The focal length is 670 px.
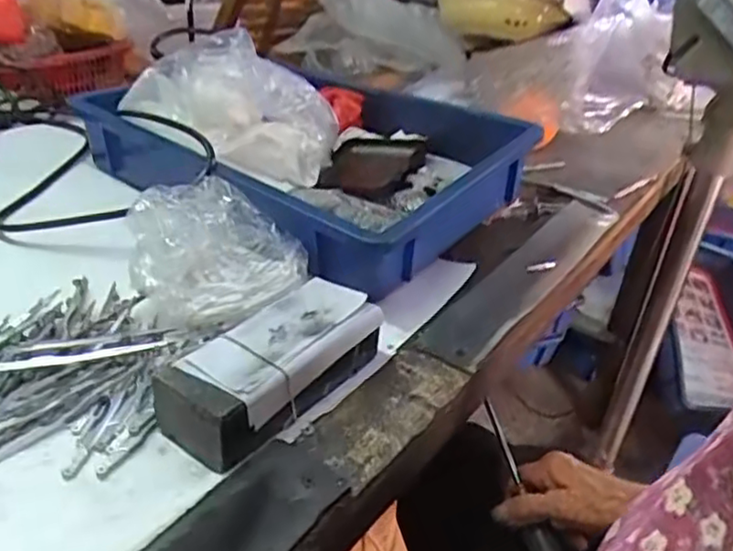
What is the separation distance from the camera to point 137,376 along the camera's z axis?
0.45 meters

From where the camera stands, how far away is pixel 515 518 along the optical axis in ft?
1.63

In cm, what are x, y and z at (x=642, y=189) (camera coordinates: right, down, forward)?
(33.4, -10.4, 80.7)

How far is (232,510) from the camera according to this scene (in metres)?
0.35

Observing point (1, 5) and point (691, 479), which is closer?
point (691, 479)

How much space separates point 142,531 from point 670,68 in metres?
0.73

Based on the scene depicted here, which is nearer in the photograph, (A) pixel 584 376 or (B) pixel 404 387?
(B) pixel 404 387

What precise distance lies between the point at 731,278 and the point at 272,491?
1612mm

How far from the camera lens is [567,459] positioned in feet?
1.67

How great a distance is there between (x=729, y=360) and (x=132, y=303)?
1480 mm

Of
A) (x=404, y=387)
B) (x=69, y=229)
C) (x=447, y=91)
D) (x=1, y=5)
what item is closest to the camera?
(x=404, y=387)

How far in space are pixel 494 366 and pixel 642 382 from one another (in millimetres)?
629

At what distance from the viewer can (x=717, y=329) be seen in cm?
159.1

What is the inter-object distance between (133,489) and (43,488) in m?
0.05

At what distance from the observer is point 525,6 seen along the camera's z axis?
92.4 cm

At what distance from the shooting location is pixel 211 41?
0.69 meters

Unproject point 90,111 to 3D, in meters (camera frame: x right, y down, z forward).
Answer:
(-0.322, -0.191, 0.779)

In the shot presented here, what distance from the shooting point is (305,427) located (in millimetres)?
427

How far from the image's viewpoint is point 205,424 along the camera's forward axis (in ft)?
1.23

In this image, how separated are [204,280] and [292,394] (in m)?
0.16

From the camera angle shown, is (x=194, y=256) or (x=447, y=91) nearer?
(x=194, y=256)

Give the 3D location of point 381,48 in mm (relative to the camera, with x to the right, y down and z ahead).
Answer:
(21, -318, 934)

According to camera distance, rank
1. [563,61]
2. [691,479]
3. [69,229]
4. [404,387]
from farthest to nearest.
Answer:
[563,61] > [69,229] > [404,387] > [691,479]
